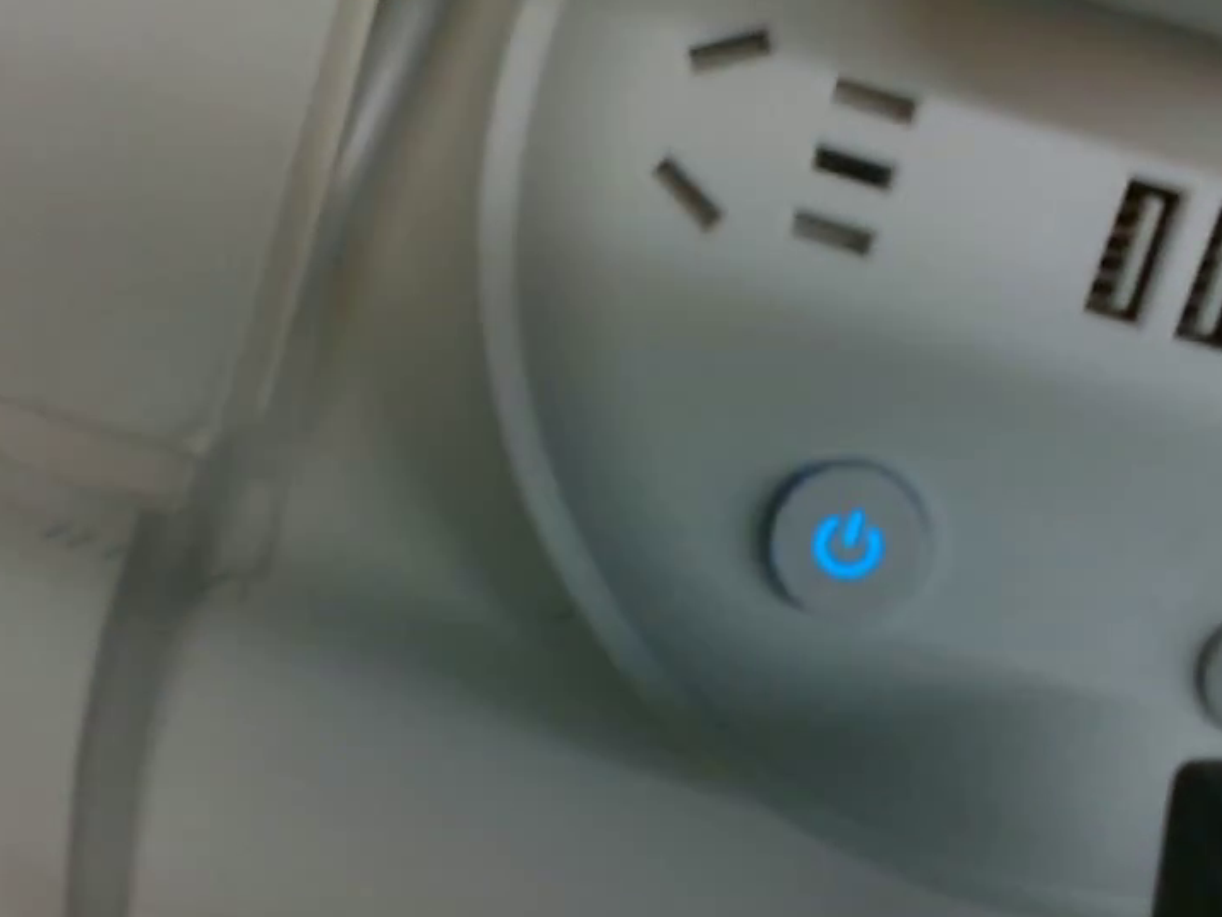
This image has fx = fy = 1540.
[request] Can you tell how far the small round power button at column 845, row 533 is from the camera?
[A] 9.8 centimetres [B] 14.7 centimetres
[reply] B
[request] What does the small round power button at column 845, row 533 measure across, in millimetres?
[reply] 15 millimetres
